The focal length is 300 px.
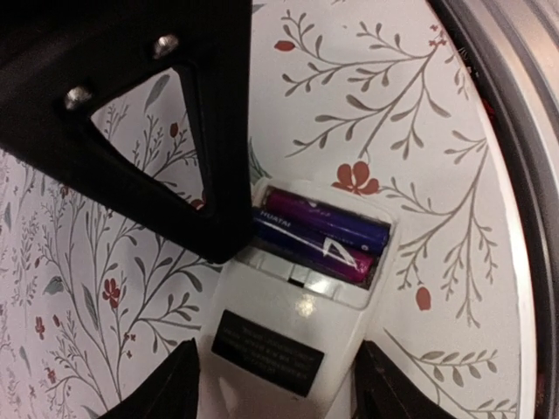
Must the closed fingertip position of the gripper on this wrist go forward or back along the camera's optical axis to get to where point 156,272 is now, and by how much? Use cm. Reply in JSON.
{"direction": "forward", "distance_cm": 3.6}

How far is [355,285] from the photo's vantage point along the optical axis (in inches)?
3.44

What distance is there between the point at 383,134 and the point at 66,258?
0.191 metres

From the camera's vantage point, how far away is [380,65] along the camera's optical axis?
116 mm

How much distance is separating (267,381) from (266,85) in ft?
0.401

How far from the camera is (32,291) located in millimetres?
166

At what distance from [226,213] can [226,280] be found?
0.029 meters

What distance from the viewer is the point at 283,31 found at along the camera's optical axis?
0.136 m

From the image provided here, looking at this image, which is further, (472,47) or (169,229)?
(472,47)

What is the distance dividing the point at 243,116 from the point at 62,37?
45 mm

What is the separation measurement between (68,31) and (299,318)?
3.68 inches

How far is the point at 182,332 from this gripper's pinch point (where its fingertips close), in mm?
50

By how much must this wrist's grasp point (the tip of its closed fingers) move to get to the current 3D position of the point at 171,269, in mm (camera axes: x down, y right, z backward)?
(-23, -48, -34)

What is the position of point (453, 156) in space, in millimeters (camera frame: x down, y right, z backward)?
(-19, 67, -99)

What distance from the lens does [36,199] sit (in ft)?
0.602

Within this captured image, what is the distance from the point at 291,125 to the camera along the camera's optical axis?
0.123 m

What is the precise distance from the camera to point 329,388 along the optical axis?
8.0 cm

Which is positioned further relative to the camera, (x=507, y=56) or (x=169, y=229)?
(x=507, y=56)

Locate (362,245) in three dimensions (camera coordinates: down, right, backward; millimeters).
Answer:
(12, 26, -90)

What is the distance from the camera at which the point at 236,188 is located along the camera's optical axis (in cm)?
8.1

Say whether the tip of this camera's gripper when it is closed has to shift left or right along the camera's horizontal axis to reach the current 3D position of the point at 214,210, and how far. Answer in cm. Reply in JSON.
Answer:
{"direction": "left", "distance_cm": 1.8}

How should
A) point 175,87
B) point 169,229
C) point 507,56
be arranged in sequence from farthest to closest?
1. point 175,87
2. point 507,56
3. point 169,229

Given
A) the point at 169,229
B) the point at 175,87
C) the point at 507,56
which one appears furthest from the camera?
the point at 175,87

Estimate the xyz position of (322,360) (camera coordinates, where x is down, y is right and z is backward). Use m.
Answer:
(0.047, 0.014, -0.082)

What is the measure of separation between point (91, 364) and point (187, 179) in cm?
12.4

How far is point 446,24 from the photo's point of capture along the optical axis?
0.113 meters

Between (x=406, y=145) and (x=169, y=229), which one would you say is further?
(x=406, y=145)
